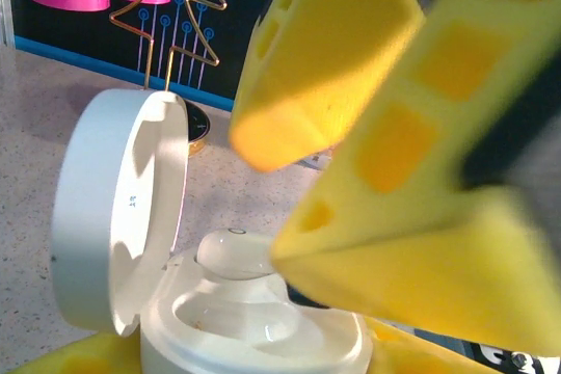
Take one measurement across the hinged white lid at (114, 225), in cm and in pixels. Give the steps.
True size ≈ 3.8 cm
Opposite edges: (100, 331), (133, 91)
Apparent size = √((133 − 100)² + (331 − 91)²) = 242 px
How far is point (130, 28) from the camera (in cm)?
48.6
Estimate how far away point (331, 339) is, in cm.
6.3
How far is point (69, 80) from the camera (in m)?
0.60
